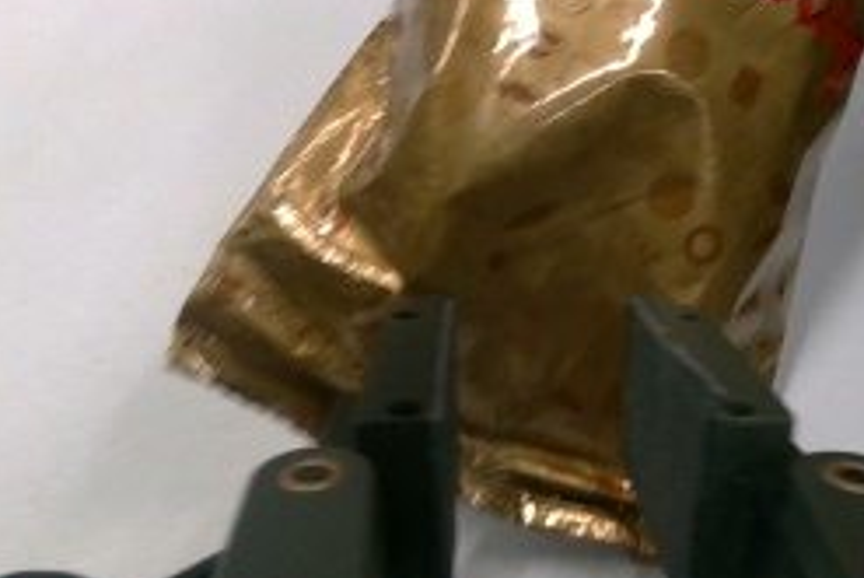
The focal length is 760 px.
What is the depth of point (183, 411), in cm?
14.2
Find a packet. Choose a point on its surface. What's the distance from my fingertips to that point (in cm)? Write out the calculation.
Where the fingertips would meet: at (558, 422), depth ≈ 11.2 cm
Packet: at (536, 166), depth ≈ 9.9 cm
Ahead = object depth - fingertip depth = 9.9 - 11.2 = -1.3 cm
Right of the fingertips ≈ -0.4 cm
Down from the fingertips ≈ -3.4 cm
Straight-line distance = √(ahead² + right² + down²) = √((-1.3)² + (-0.4)² + (-3.4)²) = 3.7 cm
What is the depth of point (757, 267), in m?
0.107
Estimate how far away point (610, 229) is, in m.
0.102
